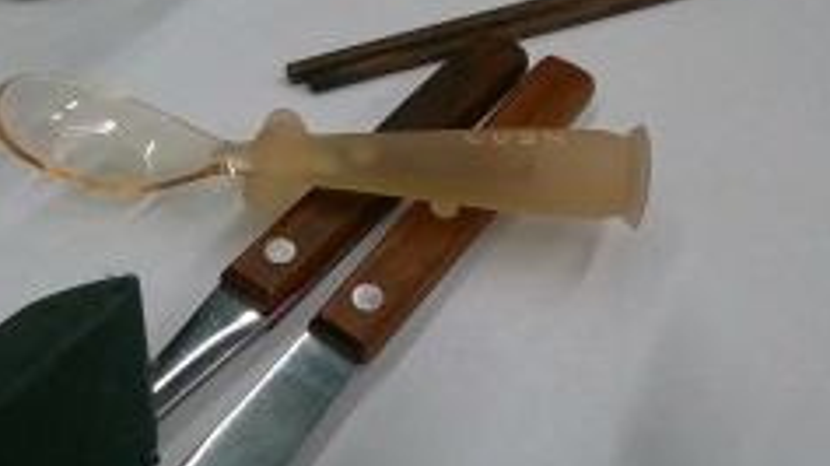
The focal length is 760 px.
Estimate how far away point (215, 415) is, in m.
0.133
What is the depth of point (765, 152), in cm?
19.2
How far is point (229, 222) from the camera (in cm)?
16.2
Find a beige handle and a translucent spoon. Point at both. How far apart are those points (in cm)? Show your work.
Beige handle: at (534, 173), depth ≈ 14.6 cm
Translucent spoon: at (82, 131), depth ≈ 15.2 cm
Gap in the image plane ≈ 9.1 cm
Depth gap = 15.2 - 14.6 = 0.6 cm
Straight-line distance = √(gap in the image plane² + depth gap²) = √(9.1² + 0.6²) = 9.1 cm
